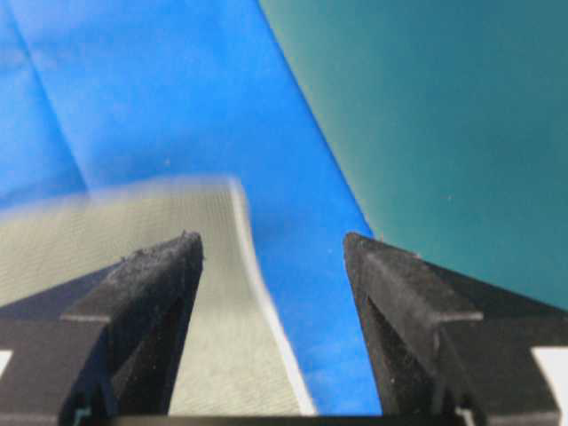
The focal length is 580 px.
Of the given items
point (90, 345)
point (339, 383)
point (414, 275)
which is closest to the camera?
point (90, 345)

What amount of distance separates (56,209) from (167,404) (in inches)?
8.45

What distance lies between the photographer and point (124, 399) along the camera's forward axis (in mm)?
115

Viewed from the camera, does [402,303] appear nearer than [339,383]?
Yes

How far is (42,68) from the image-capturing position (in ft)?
1.110

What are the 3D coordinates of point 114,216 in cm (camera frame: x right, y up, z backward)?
(-8.9, 0.2, -30.8)

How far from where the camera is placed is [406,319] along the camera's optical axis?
0.104 meters

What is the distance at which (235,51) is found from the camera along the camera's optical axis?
371 mm

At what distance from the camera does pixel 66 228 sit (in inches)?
11.79

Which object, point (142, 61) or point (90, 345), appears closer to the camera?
point (90, 345)

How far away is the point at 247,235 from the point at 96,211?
0.082 metres

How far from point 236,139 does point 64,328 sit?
27.4cm

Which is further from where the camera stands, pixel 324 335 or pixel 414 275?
pixel 324 335

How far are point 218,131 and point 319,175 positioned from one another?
0.218 feet

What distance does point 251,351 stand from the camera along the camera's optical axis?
296 mm

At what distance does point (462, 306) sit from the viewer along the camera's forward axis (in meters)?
0.091

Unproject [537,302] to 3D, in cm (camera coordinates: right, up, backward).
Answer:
(4.2, -1.3, -9.3)

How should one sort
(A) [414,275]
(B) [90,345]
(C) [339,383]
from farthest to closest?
1. (C) [339,383]
2. (A) [414,275]
3. (B) [90,345]

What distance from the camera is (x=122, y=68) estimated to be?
1.145 ft

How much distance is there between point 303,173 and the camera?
1.154ft

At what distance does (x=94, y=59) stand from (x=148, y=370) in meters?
0.274

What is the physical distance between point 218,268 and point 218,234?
20 mm

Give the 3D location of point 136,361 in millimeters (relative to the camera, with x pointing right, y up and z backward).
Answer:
(-30, -30, -121)
